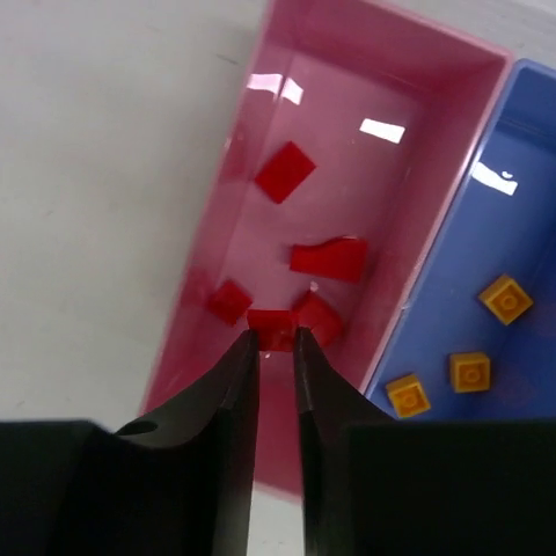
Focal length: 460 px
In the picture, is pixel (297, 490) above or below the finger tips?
below
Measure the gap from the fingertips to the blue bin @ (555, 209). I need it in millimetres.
148
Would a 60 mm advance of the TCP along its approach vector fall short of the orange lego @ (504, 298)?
no
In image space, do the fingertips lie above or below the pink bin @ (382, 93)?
below
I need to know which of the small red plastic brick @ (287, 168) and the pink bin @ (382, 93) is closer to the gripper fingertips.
small red plastic brick
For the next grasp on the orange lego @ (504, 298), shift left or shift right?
right
